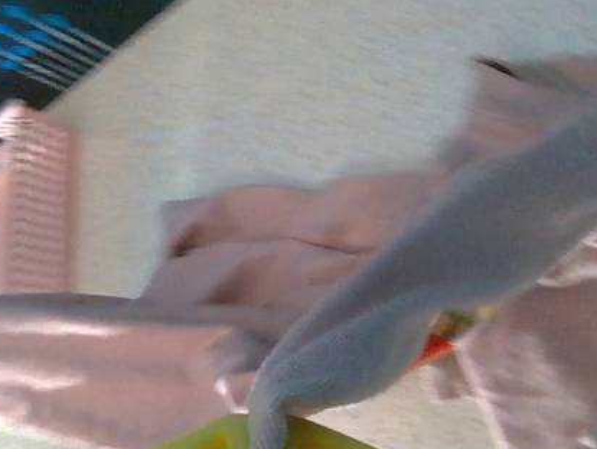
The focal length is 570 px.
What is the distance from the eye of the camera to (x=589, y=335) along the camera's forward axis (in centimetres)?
31.1

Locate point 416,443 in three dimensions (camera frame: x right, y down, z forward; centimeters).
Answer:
(7.4, 13.9, 36.0)

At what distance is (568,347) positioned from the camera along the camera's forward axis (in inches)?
12.45

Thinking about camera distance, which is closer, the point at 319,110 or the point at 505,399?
the point at 505,399

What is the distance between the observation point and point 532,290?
0.328 metres

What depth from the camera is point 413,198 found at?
388 millimetres

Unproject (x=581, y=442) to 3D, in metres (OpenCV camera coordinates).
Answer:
(0.149, 0.115, 0.305)

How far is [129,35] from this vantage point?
0.664 meters

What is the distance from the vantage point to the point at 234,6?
1.842 feet

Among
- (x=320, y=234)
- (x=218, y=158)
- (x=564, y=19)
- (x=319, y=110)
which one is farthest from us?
(x=218, y=158)

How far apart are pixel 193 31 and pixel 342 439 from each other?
580mm

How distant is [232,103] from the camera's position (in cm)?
53.4

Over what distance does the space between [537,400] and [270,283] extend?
0.656ft

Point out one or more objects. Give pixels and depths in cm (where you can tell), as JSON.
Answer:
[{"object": "t-shirt", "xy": [361, 212], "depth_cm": 40.7}, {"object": "basket", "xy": [3, 223]}]

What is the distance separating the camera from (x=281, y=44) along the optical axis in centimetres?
50.9

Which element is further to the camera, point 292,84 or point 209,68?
point 209,68

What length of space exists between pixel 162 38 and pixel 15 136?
0.206 meters

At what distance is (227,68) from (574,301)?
1.230 feet
